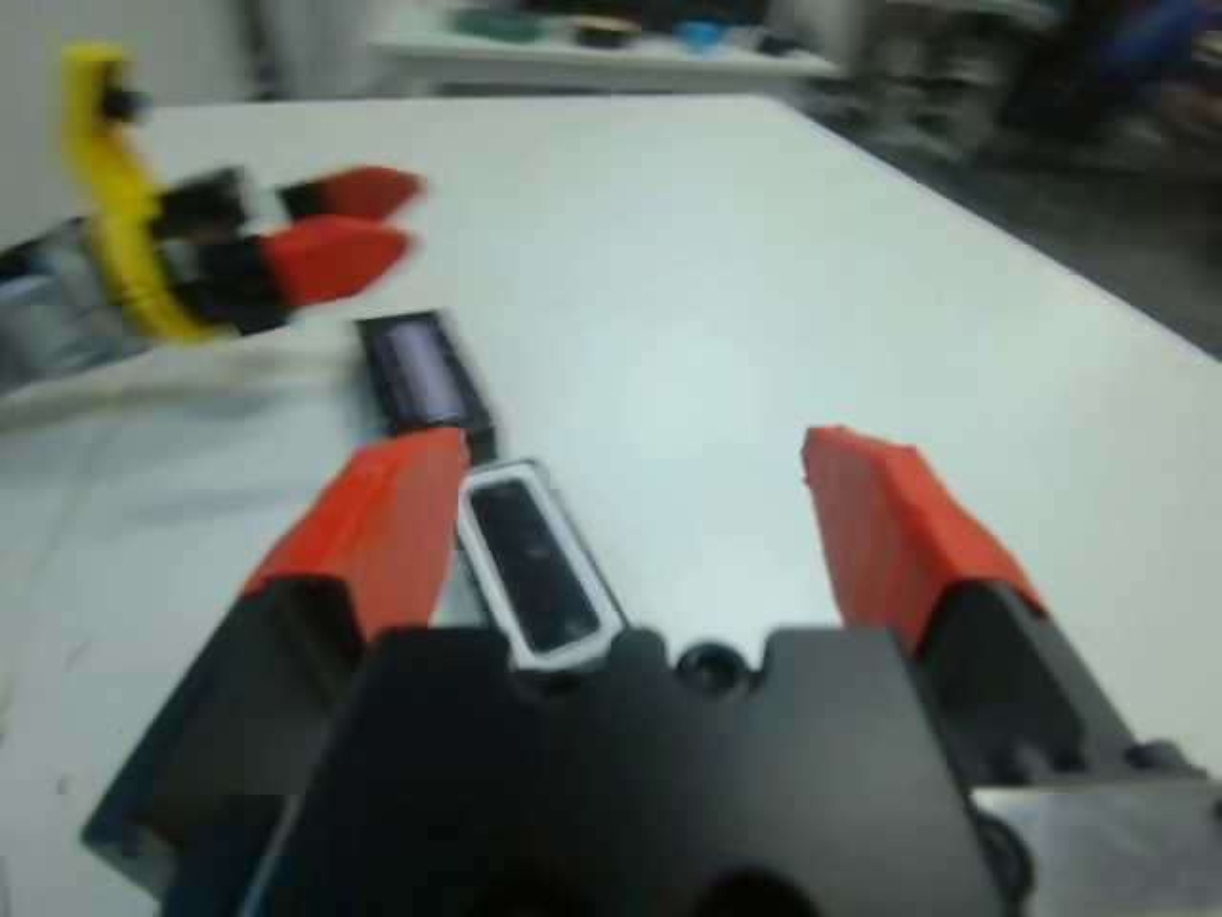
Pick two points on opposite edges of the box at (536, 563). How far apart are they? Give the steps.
Actual size: about 4.4 cm
Edge pixels: (481, 591), (580, 542)
Size in the image = sqrt((580 - 481)^2 + (591 - 542)^2) = 110 px
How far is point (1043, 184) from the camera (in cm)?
298.4
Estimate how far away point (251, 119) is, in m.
0.560
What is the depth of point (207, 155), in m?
0.494
